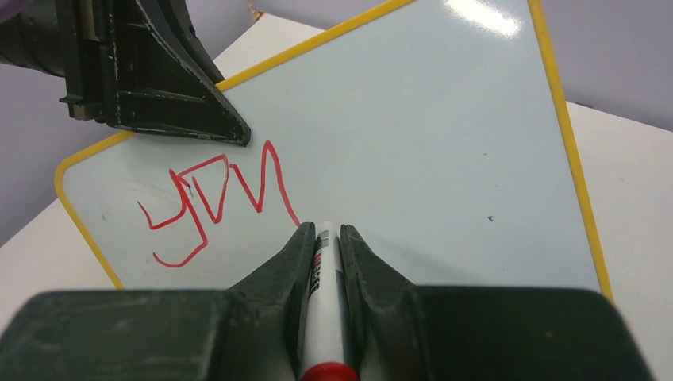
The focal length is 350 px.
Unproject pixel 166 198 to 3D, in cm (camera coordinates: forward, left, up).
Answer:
(24.6, 12.0, -0.6)

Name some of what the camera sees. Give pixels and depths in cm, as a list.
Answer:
- board [413,135]: 21.6 cm
- white marker [323,270]: 10.8 cm

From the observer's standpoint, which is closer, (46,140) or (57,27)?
(57,27)

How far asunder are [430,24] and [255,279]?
7.00 inches

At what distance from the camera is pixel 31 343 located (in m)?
0.030

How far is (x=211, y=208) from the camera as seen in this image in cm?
24.5

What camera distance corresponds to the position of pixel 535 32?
0.620 ft

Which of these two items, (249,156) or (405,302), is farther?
(249,156)

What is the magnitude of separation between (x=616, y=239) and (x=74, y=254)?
2.193 feet

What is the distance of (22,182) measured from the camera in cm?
54.3

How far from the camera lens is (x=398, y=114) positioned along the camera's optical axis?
21.3cm

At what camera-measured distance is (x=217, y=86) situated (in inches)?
8.74

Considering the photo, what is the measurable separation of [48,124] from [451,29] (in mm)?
622

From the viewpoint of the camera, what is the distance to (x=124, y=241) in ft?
0.843

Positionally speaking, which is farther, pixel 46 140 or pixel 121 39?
pixel 46 140

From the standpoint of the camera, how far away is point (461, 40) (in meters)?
0.197

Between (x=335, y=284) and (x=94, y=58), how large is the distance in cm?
20.3

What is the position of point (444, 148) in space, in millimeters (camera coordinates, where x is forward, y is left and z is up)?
(215, -69, 26)
